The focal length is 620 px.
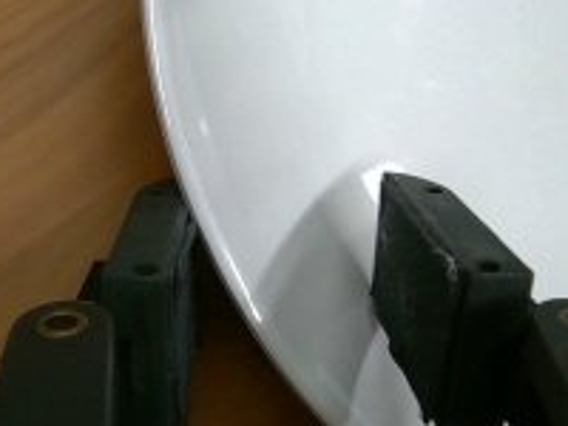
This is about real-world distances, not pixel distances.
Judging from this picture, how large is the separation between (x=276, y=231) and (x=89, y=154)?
40 millimetres

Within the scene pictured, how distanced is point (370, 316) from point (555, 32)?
0.087 metres

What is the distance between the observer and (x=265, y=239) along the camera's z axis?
0.315ft

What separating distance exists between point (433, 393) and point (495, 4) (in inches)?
3.72

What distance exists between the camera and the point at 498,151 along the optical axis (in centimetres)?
13.1

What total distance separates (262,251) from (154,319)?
0.026 m

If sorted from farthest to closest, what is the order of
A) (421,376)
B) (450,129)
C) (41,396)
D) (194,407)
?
(450,129)
(194,407)
(421,376)
(41,396)

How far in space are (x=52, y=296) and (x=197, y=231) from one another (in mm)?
30

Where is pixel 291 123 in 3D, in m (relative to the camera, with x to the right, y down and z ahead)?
(0.001, -0.015, 0.105)

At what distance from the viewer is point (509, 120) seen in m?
0.135

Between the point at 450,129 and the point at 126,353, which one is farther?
the point at 450,129

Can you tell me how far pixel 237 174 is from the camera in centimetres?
9.6

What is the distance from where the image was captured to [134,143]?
0.381 ft

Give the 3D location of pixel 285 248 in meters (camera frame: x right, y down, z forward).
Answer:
(0.000, 0.006, 0.098)

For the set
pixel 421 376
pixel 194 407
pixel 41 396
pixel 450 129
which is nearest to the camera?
pixel 41 396

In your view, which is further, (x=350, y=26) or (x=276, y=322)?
(x=350, y=26)

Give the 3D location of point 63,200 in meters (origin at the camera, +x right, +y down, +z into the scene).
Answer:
(-0.039, -0.002, 0.108)

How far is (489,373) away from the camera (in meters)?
0.078

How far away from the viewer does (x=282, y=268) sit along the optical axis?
9.6 centimetres

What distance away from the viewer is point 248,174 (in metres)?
0.098

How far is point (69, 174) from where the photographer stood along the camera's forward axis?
0.360 ft

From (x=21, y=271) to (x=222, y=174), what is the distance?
3.9 centimetres

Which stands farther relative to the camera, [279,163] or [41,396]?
[279,163]
